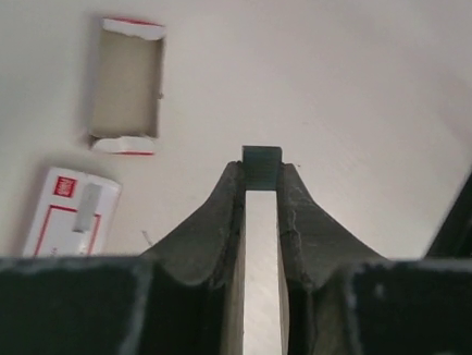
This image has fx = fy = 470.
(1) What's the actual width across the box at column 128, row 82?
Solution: About 0.037 m.
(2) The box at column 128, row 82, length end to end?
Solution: Around 0.080 m long.
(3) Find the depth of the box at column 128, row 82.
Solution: I'd estimate 0.278 m.
